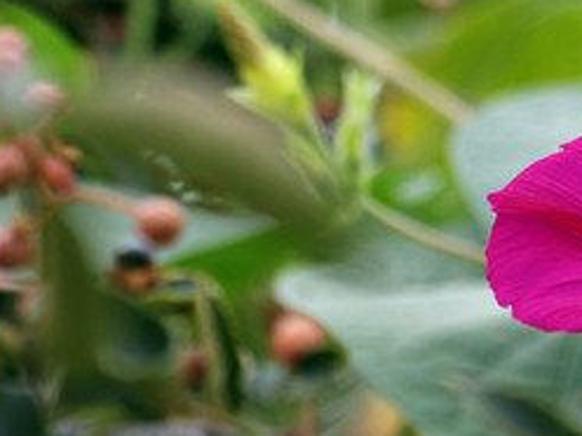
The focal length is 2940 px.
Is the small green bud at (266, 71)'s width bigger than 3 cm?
no
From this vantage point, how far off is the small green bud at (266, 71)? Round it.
About 46 cm.
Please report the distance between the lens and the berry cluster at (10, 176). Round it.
Depth: 43 cm.
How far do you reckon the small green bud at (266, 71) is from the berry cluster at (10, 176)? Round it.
Close to 5 cm.
